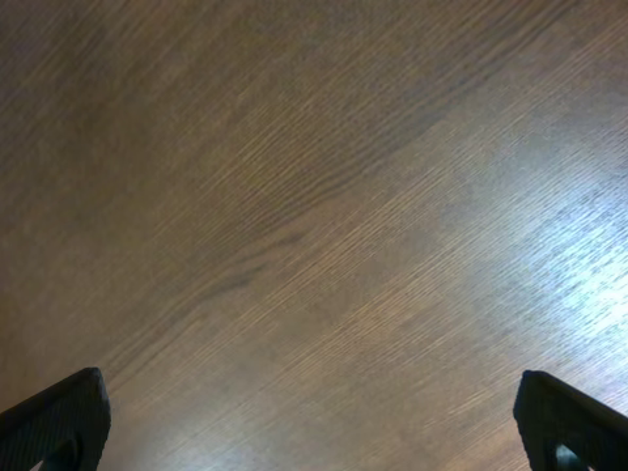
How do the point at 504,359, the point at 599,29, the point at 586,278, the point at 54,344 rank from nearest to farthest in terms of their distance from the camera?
1. the point at 599,29
2. the point at 586,278
3. the point at 504,359
4. the point at 54,344

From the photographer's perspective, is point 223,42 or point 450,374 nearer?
point 223,42

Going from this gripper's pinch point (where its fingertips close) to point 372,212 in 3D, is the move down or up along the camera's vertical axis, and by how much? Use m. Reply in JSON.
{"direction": "up", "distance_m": 0.050}

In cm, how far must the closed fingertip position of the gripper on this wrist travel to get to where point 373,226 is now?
20.7

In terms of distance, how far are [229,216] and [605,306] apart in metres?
0.273

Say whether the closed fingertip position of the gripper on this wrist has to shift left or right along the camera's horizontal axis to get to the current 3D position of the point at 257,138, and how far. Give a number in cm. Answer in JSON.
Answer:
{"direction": "left", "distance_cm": 3.8}

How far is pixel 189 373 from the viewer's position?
0.335 metres

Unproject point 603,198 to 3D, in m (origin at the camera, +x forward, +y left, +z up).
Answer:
(0.278, -0.192, 0.025)

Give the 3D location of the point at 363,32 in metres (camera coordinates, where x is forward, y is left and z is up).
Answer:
(0.261, -0.030, 0.126)

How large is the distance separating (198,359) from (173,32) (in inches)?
9.22

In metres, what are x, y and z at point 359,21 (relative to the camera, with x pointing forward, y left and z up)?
(0.259, -0.028, 0.132)

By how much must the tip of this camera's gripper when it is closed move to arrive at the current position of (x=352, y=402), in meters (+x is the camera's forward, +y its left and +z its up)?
(0.237, -0.030, -0.096)

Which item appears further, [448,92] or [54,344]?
[54,344]

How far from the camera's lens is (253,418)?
0.342 meters

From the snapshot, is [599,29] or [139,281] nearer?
[599,29]

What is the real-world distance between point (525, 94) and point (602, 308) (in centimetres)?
16.1

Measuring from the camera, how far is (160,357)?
0.333 meters

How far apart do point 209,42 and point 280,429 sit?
293 mm

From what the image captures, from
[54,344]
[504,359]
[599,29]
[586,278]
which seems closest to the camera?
[599,29]

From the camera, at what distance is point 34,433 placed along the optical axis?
0.070 m

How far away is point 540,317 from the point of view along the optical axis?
0.303 m

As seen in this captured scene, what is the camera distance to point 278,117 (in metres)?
0.278

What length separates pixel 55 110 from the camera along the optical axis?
11.27 inches

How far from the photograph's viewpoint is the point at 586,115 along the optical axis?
0.869 feet

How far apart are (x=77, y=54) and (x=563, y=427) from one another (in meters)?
0.321

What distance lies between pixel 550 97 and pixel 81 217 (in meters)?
0.327

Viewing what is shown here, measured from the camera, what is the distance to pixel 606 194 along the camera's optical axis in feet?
0.909
